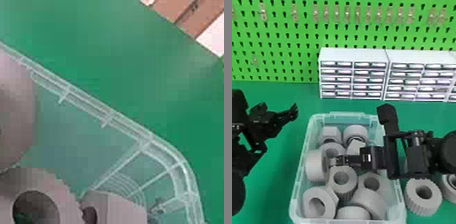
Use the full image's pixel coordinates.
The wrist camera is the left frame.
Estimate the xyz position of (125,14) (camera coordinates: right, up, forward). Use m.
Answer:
(0.034, 0.289, 0.947)

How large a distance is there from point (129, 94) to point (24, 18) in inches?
10.62

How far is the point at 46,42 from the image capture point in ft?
2.007

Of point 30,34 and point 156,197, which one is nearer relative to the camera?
point 156,197

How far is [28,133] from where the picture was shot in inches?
9.07

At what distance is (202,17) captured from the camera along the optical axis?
1.739 m

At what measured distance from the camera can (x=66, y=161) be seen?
12.59 inches

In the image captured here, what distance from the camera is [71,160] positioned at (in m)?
0.319

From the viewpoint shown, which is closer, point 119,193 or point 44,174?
point 44,174

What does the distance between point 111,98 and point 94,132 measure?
1.029 feet

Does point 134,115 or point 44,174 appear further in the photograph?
point 134,115

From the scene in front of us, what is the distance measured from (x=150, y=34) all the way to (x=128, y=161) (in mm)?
704

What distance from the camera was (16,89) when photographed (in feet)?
0.709

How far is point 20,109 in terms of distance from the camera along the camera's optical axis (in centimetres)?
21.8

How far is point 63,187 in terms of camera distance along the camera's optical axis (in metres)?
0.301

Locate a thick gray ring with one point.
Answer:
(18, 116)

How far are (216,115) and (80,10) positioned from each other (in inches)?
17.41

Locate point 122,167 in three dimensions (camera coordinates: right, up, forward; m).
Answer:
(0.010, -0.059, 0.326)
